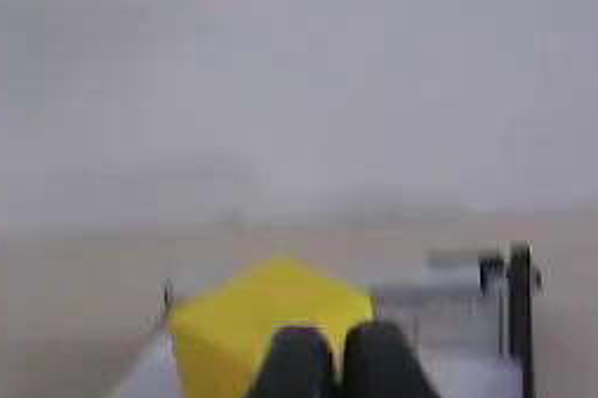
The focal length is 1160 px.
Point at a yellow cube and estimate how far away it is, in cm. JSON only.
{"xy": [222, 328], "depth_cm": 46.0}
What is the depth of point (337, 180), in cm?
74.1
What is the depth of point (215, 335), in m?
0.454
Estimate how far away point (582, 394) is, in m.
0.549
